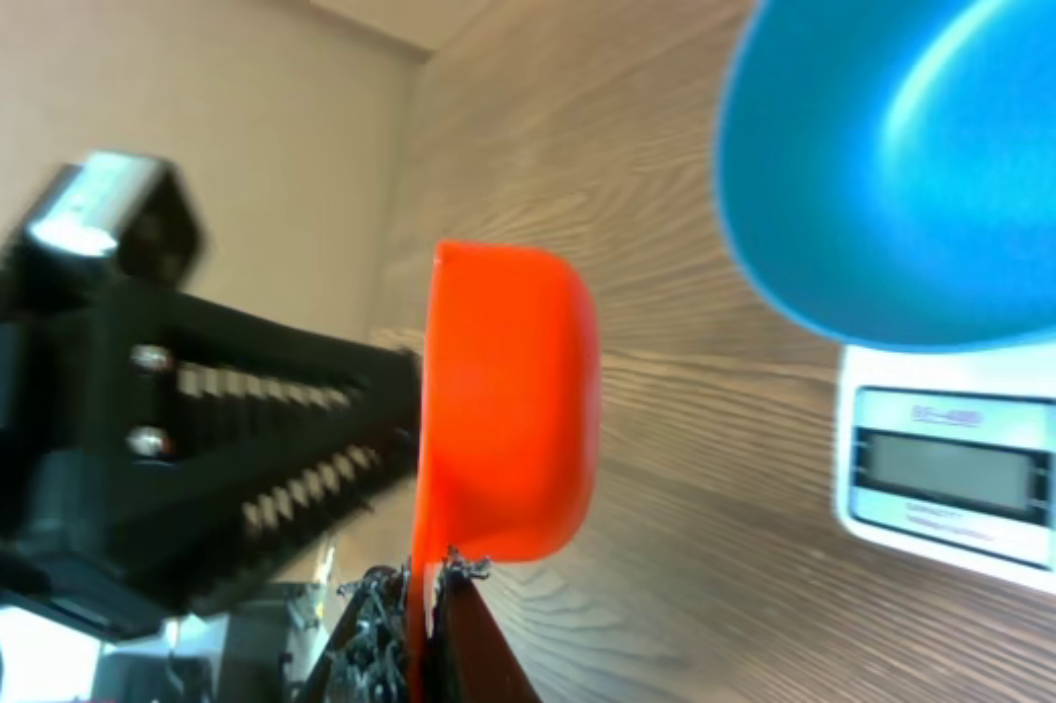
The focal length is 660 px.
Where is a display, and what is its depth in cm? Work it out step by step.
Pixel: (951, 469)
Opposite edges: (944, 496), (953, 444)
Span in the image = √((953 - 944)² + (496 - 444)²) = 53 px
Real span ≈ 1.9 cm
Distance = focal length · real span / span in the image = 660 · 1.9 / 53 = 23.7 cm
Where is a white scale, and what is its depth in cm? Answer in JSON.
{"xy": [959, 424], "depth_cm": 23.3}
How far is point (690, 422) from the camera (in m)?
0.375
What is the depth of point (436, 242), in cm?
75.9
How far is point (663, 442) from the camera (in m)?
0.390
